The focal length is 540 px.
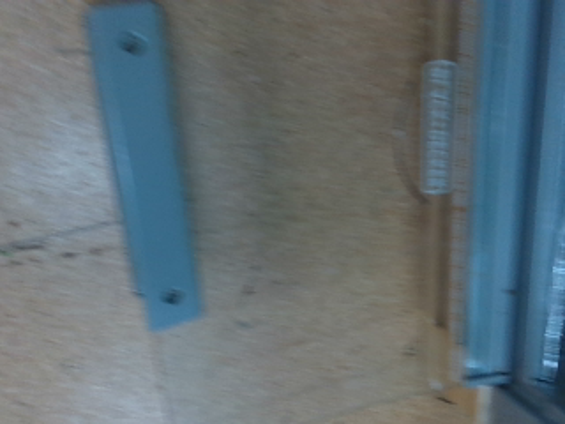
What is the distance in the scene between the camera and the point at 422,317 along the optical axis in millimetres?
353

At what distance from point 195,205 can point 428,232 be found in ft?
0.47

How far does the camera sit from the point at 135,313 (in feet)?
0.95

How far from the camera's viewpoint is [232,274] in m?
0.30

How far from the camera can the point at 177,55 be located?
0.26 m

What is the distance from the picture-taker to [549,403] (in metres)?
0.27

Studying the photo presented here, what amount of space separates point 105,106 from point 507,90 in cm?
16.9

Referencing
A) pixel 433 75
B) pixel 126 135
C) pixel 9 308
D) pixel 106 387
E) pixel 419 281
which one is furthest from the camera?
pixel 419 281

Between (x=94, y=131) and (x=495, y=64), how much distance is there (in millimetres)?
185

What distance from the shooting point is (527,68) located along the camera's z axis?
23.4 centimetres

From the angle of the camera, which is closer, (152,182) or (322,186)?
(152,182)

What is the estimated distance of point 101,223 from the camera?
10.66 inches

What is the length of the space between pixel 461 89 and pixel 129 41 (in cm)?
14.3

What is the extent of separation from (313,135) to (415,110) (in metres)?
0.06

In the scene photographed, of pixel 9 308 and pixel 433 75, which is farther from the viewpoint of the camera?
pixel 9 308

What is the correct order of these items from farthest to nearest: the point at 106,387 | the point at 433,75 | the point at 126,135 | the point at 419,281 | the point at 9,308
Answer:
the point at 419,281 > the point at 106,387 > the point at 9,308 > the point at 433,75 > the point at 126,135

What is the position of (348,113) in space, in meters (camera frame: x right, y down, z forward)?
(0.032, -0.052, 0.295)

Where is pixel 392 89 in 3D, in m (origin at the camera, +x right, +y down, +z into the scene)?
(0.056, -0.066, 0.299)

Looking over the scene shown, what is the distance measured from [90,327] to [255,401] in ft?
0.36

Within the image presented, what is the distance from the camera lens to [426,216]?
0.33m

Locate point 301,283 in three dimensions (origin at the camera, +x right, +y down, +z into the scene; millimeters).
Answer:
(6, 43, 318)

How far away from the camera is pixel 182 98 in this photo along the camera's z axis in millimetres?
265

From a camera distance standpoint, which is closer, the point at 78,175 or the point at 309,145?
the point at 78,175
